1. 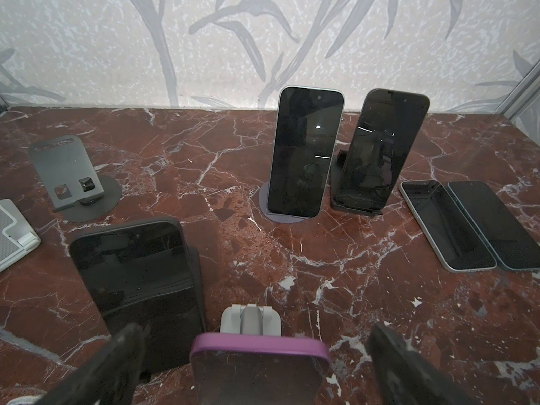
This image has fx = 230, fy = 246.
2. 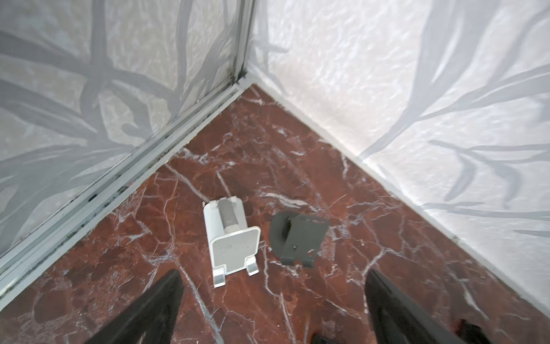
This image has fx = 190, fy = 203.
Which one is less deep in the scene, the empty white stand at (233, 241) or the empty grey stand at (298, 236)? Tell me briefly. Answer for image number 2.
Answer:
The closer one is the empty white stand.
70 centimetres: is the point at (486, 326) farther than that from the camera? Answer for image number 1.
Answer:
nope
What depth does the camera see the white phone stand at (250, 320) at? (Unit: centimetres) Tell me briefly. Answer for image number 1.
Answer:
The white phone stand at (250, 320) sits about 22.1 centimetres away.
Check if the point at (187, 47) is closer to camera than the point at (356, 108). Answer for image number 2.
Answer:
yep
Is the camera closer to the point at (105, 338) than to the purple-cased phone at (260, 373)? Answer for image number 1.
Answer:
nope
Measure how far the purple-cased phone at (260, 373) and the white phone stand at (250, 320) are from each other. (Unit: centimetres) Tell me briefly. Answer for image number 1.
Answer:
Best guess: 10.6 centimetres.
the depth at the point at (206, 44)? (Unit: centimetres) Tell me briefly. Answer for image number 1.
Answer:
About 44.7 centimetres from the camera.
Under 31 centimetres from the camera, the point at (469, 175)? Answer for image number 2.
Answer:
nope
